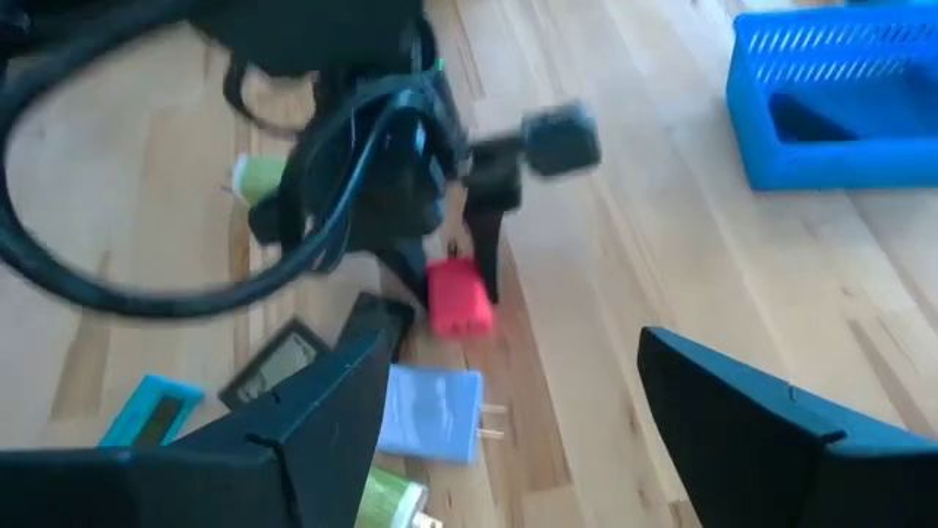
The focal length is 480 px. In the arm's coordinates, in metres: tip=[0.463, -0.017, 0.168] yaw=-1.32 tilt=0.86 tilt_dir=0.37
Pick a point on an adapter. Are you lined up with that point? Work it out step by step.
Adapter: at (428, 411)
Going straight down, the gripper lands at: (538, 446)
Offset right in the image: about -0.055 m
Offset up in the image: about 0.014 m
Image right, in the arm's axes = (cos(yaw), sin(yaw)) = (cos(-1.32), sin(-1.32)) = (0.248, -0.969)
Image up, in the arm's axes = (-sin(yaw), cos(yaw)) = (0.969, 0.248)
Move = offset right * image right + offset up * image up = -0.055 * (0.248, -0.969) + 0.014 * (0.969, 0.248) = (0.000, 0.057) m
Goal = tip + move = (0.463, -0.017) + (0.000, 0.057) = (0.463, 0.040) m
Length of the move = sqrt(0.000^2 + 0.057^2) = 0.057 m
Lined up (within 0.02 m)? 0.057 >= 0.02, so no
